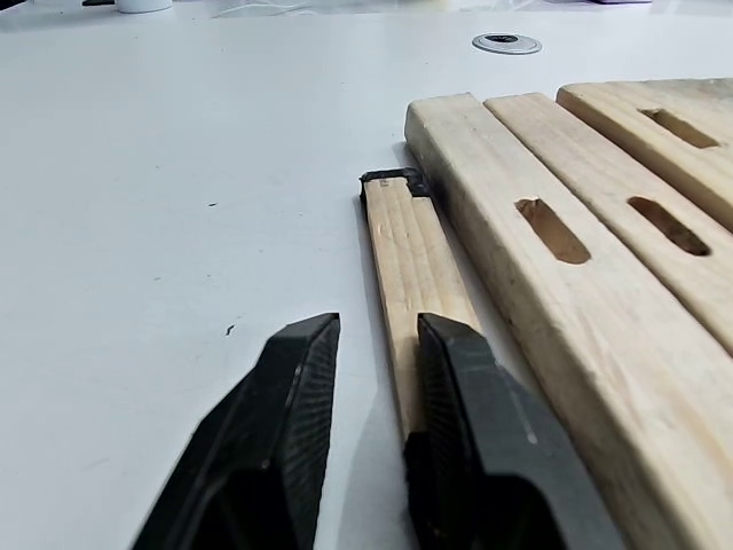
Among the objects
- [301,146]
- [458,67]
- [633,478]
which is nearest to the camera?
[633,478]

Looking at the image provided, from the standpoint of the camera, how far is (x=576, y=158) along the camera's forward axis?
0.438ft

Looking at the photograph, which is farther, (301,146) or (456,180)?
(301,146)

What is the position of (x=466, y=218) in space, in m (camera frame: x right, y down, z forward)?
(0.033, -0.029, 0.123)

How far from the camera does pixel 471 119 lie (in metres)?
0.16

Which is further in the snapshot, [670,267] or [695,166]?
[695,166]

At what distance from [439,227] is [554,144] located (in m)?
0.06

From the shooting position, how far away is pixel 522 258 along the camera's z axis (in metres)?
0.10

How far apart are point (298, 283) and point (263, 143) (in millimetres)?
105

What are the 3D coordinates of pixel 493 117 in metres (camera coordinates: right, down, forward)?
(0.054, -0.083, 0.158)

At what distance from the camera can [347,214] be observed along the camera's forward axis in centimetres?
14.4

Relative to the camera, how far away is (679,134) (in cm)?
14.6

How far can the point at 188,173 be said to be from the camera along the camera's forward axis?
6.44 inches

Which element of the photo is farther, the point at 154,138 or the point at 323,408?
the point at 154,138

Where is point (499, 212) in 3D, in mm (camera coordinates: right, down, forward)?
(41, -29, 113)

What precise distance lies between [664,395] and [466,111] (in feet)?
0.46

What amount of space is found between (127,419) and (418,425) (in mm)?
73

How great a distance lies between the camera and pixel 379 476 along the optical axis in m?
0.08

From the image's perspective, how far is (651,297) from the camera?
0.293ft

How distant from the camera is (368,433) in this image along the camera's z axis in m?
0.09

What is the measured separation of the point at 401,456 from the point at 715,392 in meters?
0.07

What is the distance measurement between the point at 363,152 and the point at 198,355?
12.7cm

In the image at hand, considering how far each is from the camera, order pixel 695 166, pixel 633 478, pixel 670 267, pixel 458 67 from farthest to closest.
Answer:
1. pixel 458 67
2. pixel 695 166
3. pixel 670 267
4. pixel 633 478
